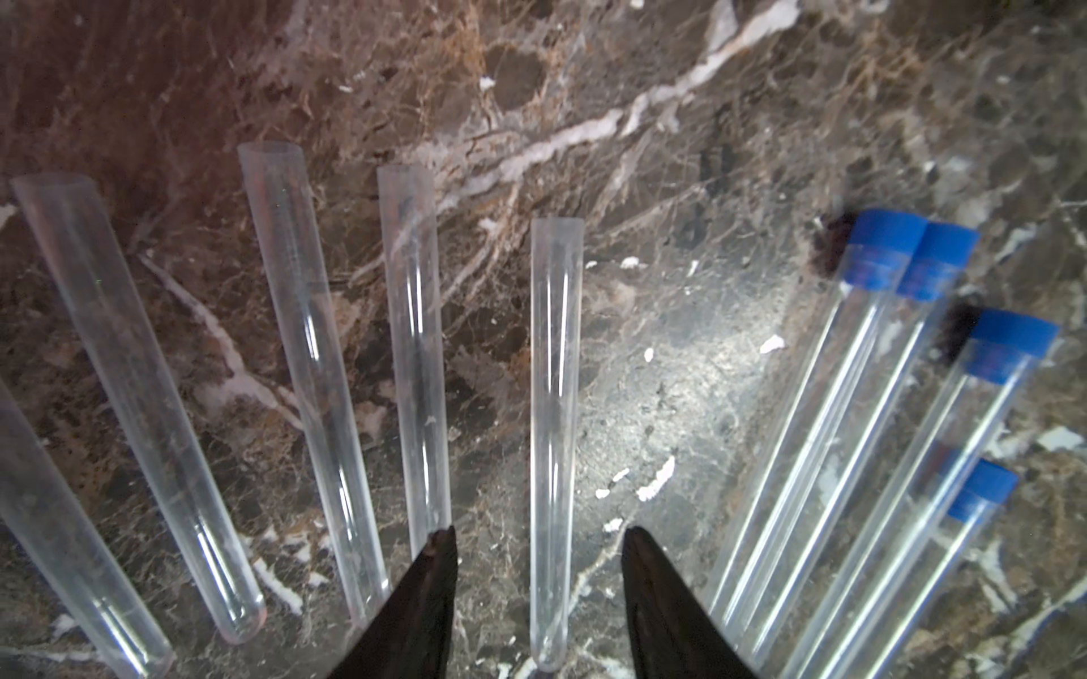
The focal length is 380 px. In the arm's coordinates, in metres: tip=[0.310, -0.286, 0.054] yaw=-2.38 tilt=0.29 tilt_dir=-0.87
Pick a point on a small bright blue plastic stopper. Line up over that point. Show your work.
Small bright blue plastic stopper: at (941, 256)
Going straight down, the gripper lands at: (533, 463)
Gap right in the picture ≈ 0.114 m
Gap up in the picture ≈ 0.067 m
Picture right, in the arm's axes = (cos(yaw), sin(yaw)) = (cos(-2.38), sin(-2.38)) = (-0.724, -0.690)
Picture up, in the arm's axes = (-sin(yaw), cos(yaw)) = (0.690, -0.724)
Move = gap right × picture right + gap up × picture up = 0.114 × (-0.724, -0.690) + 0.067 × (0.690, -0.724) = (-0.036, -0.127) m
New position = tip + move = (0.310, -0.286) + (-0.036, -0.127) = (0.274, -0.413) m
Distance to move = √((-0.036)² + (-0.127)²) = 0.132 m
Lined up before moving (within 0.02 m)? 0.132 ≥ 0.02, so no
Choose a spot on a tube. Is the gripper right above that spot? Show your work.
Tube: at (273, 163)
Going straight down, the gripper lands at: (533, 463)
Gap right in the picture ≈ -0.076 m
Gap up in the picture ≈ 0.093 m
Picture right, in the arm's axes = (cos(yaw), sin(yaw)) = (cos(-2.38), sin(-2.38)) = (-0.724, -0.690)
Picture up, in the arm's axes = (-sin(yaw), cos(yaw)) = (0.690, -0.724)
Move = gap right × picture right + gap up × picture up = -0.076 × (-0.724, -0.690) + 0.093 × (0.690, -0.724) = (0.119, -0.015) m
New position = tip + move = (0.310, -0.286) + (0.119, -0.015) = (0.429, -0.301) m
Distance to move = √(0.119² + (-0.015)²) = 0.120 m
Lined up (within 0.02 m)? 0.120 ≥ 0.02, so no
